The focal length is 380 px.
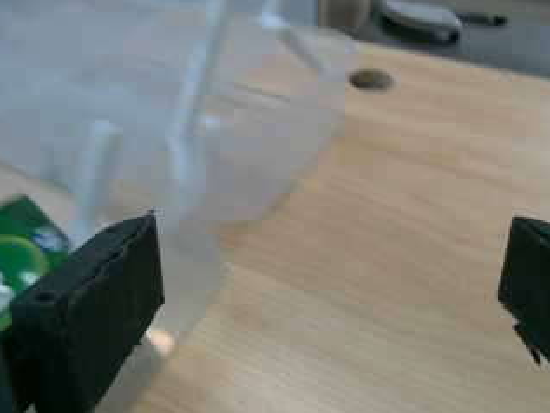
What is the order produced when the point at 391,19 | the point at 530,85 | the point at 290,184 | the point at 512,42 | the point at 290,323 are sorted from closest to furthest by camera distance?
the point at 290,323
the point at 290,184
the point at 530,85
the point at 512,42
the point at 391,19

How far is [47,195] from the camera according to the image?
0.329 metres

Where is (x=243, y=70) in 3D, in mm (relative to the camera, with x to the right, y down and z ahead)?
(-36, -159, 443)

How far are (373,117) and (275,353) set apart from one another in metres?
0.248

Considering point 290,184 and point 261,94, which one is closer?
point 290,184

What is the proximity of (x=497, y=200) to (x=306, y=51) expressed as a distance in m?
0.187

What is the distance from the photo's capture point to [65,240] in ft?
0.600

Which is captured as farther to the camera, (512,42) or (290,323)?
(512,42)

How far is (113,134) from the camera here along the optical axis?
0.485 feet

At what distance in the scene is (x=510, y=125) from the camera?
34.6 cm

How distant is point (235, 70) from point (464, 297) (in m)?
0.343

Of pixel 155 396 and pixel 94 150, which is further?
pixel 155 396

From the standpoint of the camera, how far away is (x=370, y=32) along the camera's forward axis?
169.3 cm

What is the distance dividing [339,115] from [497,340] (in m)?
0.221

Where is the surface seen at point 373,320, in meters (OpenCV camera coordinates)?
(0.061, 0.070, 0.230)

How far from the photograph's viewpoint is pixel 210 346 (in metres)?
0.227

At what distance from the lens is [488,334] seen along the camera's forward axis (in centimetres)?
21.8

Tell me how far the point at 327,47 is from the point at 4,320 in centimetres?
30.3

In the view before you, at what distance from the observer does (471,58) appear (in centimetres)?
147.1

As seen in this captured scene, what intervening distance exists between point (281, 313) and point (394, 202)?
12.6 cm

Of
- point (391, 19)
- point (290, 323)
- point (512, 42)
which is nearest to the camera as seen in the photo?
point (290, 323)

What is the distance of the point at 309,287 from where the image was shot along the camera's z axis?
248 millimetres

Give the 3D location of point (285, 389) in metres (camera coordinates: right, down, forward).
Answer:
(0.006, 0.101, 0.207)
